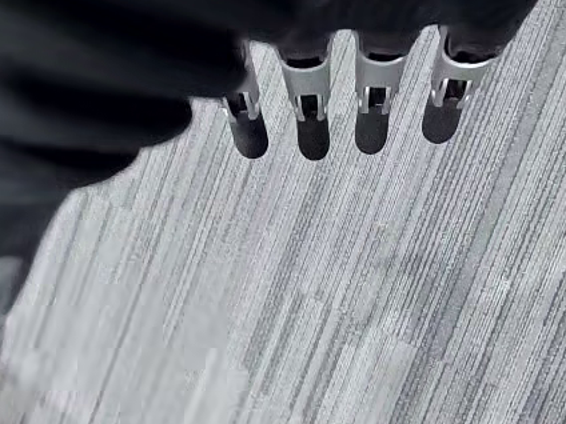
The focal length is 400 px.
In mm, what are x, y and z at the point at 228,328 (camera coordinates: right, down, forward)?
(-93, 203, 702)

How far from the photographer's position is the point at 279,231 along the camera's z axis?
672 mm

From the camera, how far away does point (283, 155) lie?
0.68 metres

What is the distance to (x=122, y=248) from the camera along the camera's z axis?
834mm

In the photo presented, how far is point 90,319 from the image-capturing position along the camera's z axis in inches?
33.77

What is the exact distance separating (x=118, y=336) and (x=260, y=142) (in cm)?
77.8

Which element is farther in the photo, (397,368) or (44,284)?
(44,284)

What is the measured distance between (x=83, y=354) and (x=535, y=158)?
0.90 meters

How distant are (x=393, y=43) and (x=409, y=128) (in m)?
0.53

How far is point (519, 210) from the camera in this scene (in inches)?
20.43

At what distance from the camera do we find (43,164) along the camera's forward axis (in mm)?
80

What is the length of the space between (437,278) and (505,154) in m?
0.19

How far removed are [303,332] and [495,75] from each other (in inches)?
18.57

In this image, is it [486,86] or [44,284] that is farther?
[44,284]

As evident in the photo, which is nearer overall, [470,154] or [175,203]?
[470,154]

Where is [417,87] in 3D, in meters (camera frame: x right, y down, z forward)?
(0.199, -0.185, 0.590)

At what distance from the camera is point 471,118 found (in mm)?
553

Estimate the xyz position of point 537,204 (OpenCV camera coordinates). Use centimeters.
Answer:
(33.1, -1.0, 51.1)

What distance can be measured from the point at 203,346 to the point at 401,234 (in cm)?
40.0

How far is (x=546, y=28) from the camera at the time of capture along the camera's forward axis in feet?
1.71

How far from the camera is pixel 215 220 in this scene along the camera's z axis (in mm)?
733
